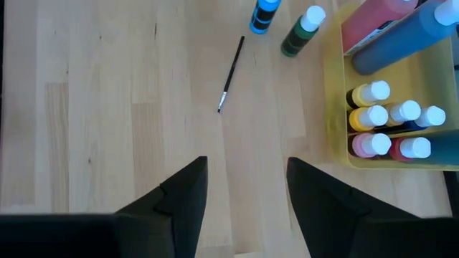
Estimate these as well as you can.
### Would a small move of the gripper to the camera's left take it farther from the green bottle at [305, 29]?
yes

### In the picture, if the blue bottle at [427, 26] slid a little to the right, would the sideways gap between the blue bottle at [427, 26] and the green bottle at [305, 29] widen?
yes

